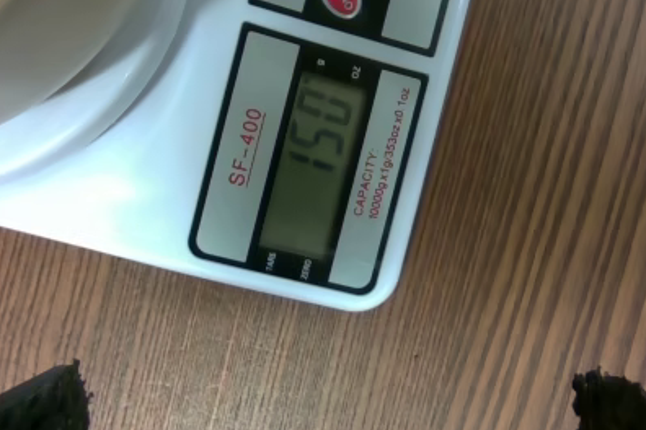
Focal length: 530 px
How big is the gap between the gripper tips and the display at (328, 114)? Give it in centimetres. Looks like 8.4 cm.
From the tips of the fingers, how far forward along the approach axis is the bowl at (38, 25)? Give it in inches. Estimated 0.5 in.
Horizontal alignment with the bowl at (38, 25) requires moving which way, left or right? Left, judging by the image.
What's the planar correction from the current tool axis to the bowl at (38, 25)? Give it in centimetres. In the gripper's own frame, pointing the fingers straight at the bowl at (38, 25) calls for a shift of 4.6 cm to the left and 6.3 cm up.
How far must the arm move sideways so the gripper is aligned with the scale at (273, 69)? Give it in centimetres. It's 2.0 cm to the left.
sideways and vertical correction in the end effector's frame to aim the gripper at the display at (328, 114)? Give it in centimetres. Move 0.4 cm to the left and 3.0 cm up.
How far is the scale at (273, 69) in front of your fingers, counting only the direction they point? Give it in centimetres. About 8.2 cm, forward only.
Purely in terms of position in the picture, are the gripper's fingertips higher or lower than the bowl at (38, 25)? The gripper's fingertips are lower in the picture.
